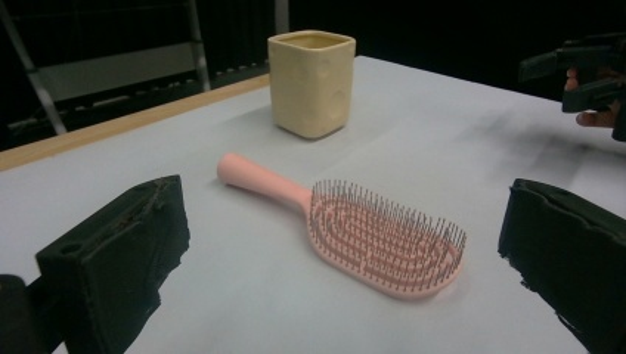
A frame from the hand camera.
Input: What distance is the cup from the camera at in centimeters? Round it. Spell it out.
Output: thirty-five centimetres
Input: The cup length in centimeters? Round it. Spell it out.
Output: fourteen centimetres
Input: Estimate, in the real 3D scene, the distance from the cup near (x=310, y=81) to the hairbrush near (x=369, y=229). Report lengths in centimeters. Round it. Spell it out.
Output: eighteen centimetres
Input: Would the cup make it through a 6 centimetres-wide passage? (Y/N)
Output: N
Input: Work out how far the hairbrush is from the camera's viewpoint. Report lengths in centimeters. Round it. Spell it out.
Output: twenty-six centimetres
